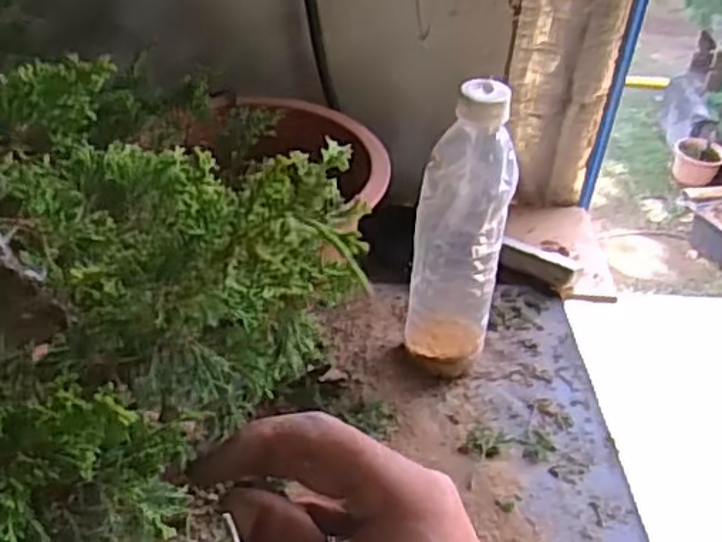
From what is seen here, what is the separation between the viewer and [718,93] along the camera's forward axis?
7.814ft

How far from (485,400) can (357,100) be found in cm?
31.8

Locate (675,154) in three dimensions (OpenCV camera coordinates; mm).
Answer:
(944, -341, 2515)

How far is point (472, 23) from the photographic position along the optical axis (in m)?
0.747

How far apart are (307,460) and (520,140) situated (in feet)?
1.900

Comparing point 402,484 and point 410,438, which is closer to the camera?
point 402,484

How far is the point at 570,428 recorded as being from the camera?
0.567 meters

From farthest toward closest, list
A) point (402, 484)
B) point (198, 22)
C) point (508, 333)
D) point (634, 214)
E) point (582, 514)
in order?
point (634, 214) > point (198, 22) > point (508, 333) > point (582, 514) > point (402, 484)

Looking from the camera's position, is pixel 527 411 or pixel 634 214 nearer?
pixel 527 411

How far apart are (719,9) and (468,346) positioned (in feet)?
7.564

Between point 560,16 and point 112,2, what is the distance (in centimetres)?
39.1

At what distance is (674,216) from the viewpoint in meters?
2.247

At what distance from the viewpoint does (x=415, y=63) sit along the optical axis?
75.9 centimetres

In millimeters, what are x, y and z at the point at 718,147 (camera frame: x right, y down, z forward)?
(1018, -344, 2394)

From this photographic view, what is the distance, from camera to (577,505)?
51.3 cm

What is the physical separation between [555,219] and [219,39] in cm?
35.6

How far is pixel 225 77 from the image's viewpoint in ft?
2.495

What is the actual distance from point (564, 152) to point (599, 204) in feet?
4.967

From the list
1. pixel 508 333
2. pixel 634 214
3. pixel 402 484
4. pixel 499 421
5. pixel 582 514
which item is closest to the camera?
pixel 402 484

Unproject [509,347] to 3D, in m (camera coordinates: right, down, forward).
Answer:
(0.116, 0.061, 0.635)

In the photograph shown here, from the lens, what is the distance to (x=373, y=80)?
75.9cm

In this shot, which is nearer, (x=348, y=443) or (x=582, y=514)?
(x=348, y=443)

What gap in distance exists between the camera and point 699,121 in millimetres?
2473
